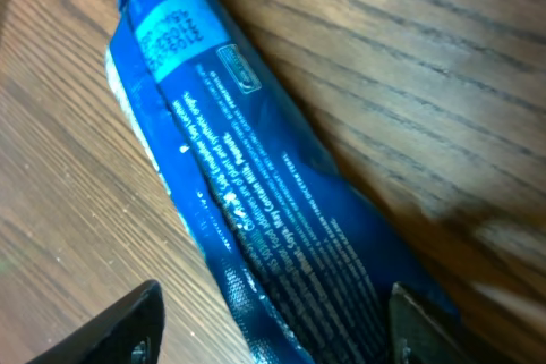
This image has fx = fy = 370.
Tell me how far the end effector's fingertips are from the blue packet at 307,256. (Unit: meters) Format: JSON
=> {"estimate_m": 0.017}
